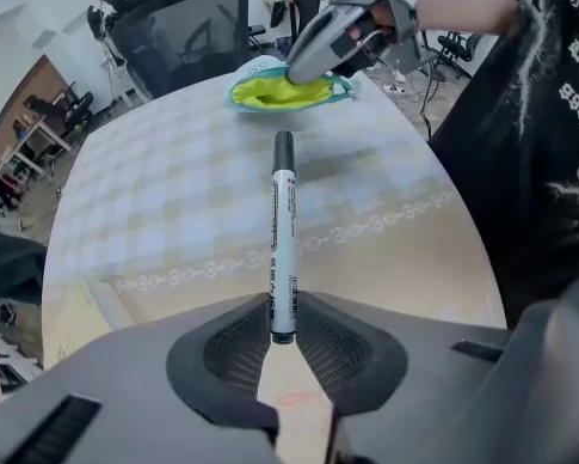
Which one is farther, camera-wise: the spot at (203,166) or the spot at (379,267)?

the spot at (203,166)

Is the spot at (211,182) more in the foreground than the pen @ (283,218)? Write 1 for yes and 0 for no.

0

Between the spot at (350,130) and the spot at (368,207), which is at greater depth?

the spot at (350,130)

If I'm looking through this camera, how far away is the spot at (235,187) in millimeters?

approx. 234 millimetres

Is the spot at (140,206) more distant from the camera than 120 millimetres? Write 1 for yes and 0 for no.

1

how far is the spot at (211,182) from the pen @ (283,218) in real life
(in millimeters)

approx. 166 millimetres

Tell me the distance between the spot at (379,267) and the spot at (140,206). (in millimeters)

approx. 346 millimetres

Measure the spot at (235,187) to the spot at (368,207), straight line. (in millimeters)

approx. 179 millimetres

